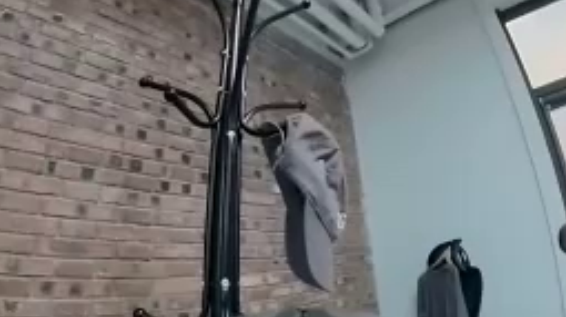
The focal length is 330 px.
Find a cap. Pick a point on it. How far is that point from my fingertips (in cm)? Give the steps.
Where the fingertips would meet: at (326, 308), depth ≈ 11.0 cm
Cap: at (305, 156), depth ≈ 50.5 cm
Forward = object depth - fingertip depth = 50.5 - 11.0 = 39.5 cm
Right of the fingertips ≈ -0.6 cm
Down from the fingertips ≈ -5.1 cm
Total distance = √(forward² + right² + down²) = √(39.5² + (-0.6)² + (-5.1)²) = 39.8 cm
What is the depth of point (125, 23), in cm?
119.1
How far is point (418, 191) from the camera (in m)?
2.038
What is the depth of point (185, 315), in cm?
107.8
